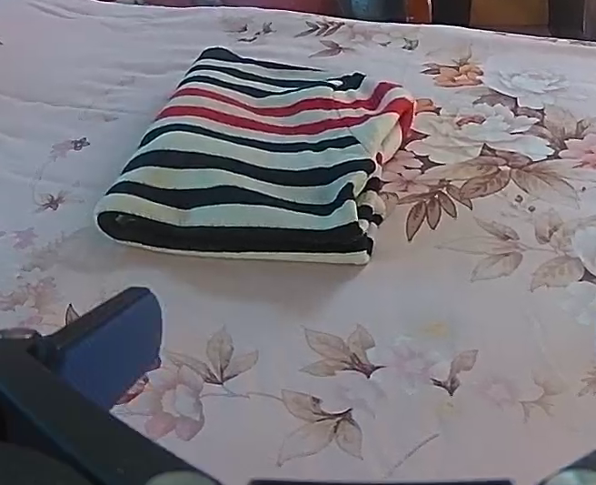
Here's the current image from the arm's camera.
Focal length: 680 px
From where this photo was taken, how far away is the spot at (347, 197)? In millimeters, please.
478mm
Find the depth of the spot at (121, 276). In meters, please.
0.501m
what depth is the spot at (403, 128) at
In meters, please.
0.607m
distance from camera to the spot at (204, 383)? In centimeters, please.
41.3cm
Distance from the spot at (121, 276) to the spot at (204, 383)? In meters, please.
0.130m
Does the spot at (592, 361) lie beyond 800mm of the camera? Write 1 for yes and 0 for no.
0
